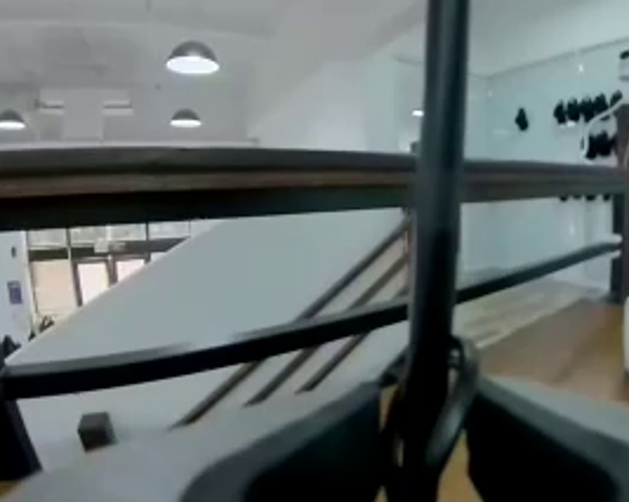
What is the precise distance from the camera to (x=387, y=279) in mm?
2451

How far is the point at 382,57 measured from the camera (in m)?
3.445

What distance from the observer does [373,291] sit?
7.899 feet

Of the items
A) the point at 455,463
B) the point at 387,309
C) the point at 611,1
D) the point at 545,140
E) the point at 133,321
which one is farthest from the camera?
the point at 545,140

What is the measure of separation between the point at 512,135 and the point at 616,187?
11.834 feet

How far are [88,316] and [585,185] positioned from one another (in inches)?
84.00

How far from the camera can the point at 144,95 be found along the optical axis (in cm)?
615.7

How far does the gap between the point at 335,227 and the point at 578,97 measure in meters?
3.069

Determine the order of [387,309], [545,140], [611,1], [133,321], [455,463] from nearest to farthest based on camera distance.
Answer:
[455,463]
[387,309]
[133,321]
[611,1]
[545,140]

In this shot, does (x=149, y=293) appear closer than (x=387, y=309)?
No

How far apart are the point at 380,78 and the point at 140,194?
364.7 cm

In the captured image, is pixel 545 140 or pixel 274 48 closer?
pixel 545 140

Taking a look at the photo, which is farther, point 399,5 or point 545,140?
point 545,140

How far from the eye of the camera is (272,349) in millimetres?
557

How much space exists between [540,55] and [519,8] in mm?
728

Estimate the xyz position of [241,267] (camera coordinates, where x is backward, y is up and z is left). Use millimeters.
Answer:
(-2095, -96, 419)

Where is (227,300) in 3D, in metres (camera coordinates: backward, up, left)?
(-2.048, -0.277, 0.490)

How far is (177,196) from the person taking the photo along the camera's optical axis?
408mm

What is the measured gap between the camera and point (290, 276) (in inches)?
86.61

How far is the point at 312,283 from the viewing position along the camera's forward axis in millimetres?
2251

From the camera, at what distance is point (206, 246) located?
6.671 ft

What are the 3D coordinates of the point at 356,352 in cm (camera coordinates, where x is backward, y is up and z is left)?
(-228.0, -65.8, -25.6)

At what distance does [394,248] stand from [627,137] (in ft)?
5.491
